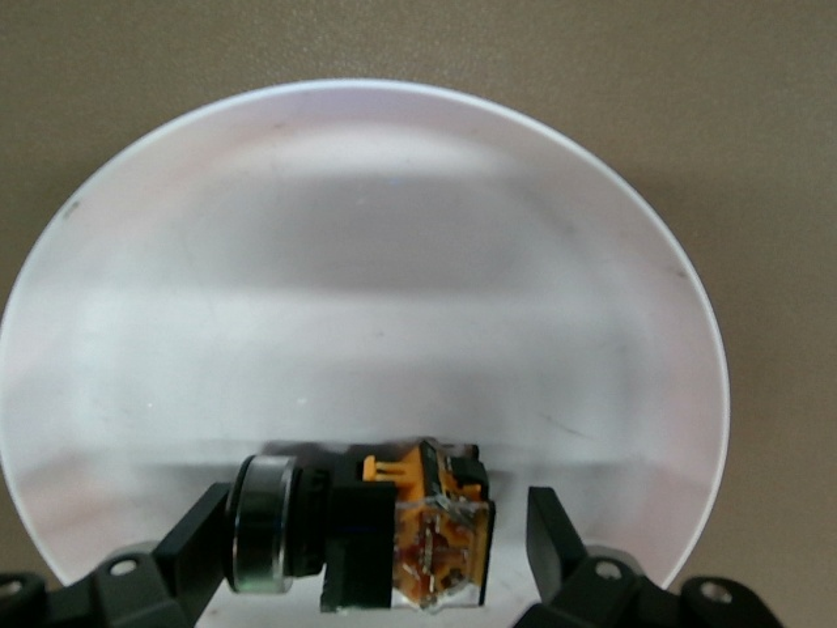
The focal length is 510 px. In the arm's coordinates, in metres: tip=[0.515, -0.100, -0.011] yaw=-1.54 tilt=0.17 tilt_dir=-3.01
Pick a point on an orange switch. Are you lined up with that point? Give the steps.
Orange switch: at (391, 543)
Spot straight below the gripper: (388, 500)
Gap right in the picture ≈ 0.002 m
Gap up in the picture ≈ 0.013 m (as if seen from straight overhead; perspective puts the point's pixel below the landing spot)
Picture right, in the arm's axes = (cos(yaw), sin(yaw)) = (cos(-1.54), sin(-1.54)) = (0.031, -1.000)
Picture up, in the arm's axes = (-sin(yaw), cos(yaw)) = (1.000, 0.031)
Move = gap right * picture right + gap up * picture up = 0.002 * (0.031, -1.000) + 0.013 * (1.000, 0.031) = (0.013, -0.002) m
Goal = tip + move = (0.515, -0.100) + (0.013, -0.002) = (0.528, -0.102) m
Distance to move = sqrt(0.013^2 + (-0.002)^2) = 0.013 m
Lined up (within 0.02 m)? 0.013 < 0.02, so yes
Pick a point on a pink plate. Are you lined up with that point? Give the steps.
Pink plate: at (365, 262)
Spot straight below the gripper: (388, 500)
Gap right in the picture ≈ -0.004 m
Gap up in the picture ≈ 0.079 m
Picture right, in the arm's axes = (cos(yaw), sin(yaw)) = (cos(-1.54), sin(-1.54)) = (0.031, -1.000)
Picture up, in the arm's axes = (-sin(yaw), cos(yaw)) = (1.000, 0.031)
Move = gap right * picture right + gap up * picture up = -0.004 * (0.031, -1.000) + 0.079 * (1.000, 0.031) = (0.079, 0.006) m
Goal = tip + move = (0.515, -0.100) + (0.079, 0.006) = (0.594, -0.094) m
Distance to move = sqrt(0.079^2 + 0.006^2) = 0.079 m
Lined up (within 0.02 m)? 0.079 >= 0.02, so no
